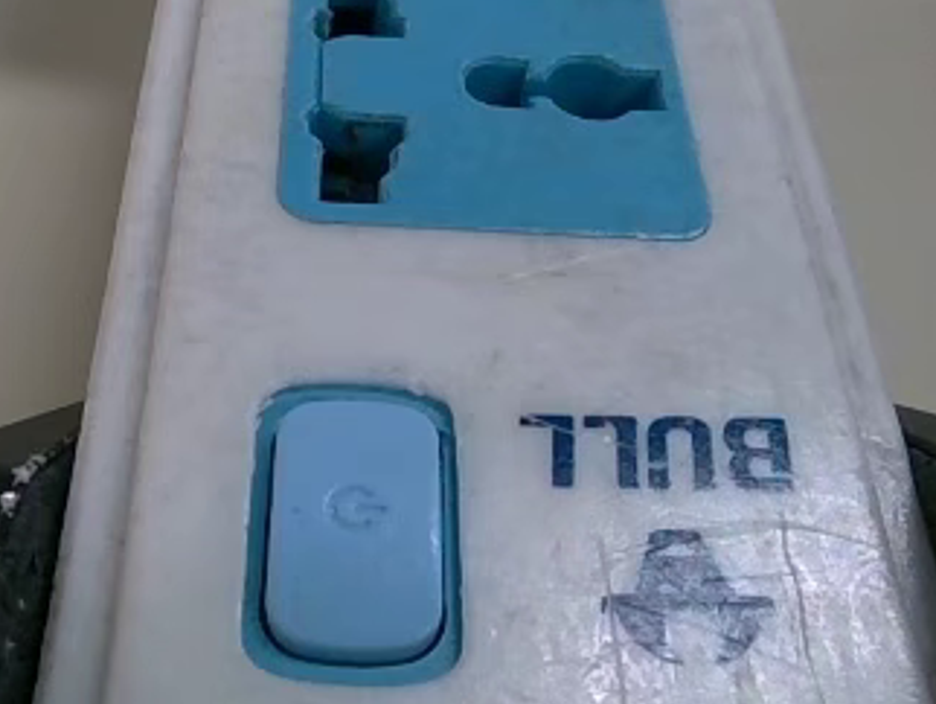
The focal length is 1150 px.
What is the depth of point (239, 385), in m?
0.078
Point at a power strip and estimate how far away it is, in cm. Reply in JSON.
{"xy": [495, 603], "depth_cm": 7.0}
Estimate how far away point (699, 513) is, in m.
0.074
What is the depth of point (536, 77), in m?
0.098
